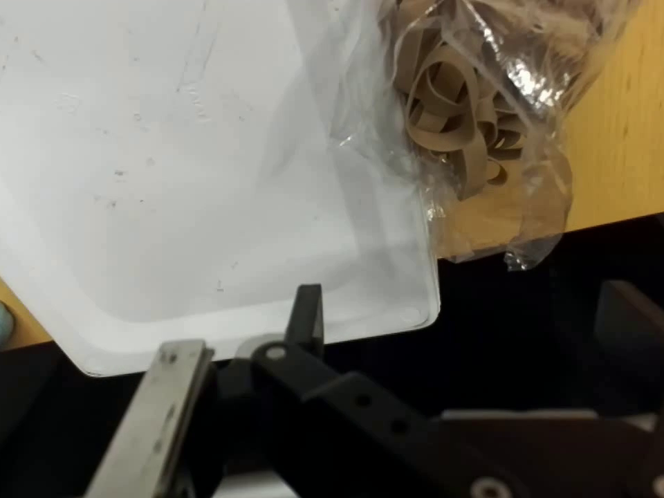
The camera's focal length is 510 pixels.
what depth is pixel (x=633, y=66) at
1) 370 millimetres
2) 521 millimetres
1) 370 millimetres

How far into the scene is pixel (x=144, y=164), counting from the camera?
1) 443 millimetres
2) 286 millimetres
2) 286 millimetres

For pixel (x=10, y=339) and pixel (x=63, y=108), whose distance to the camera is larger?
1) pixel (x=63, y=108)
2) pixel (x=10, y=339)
2) pixel (x=10, y=339)

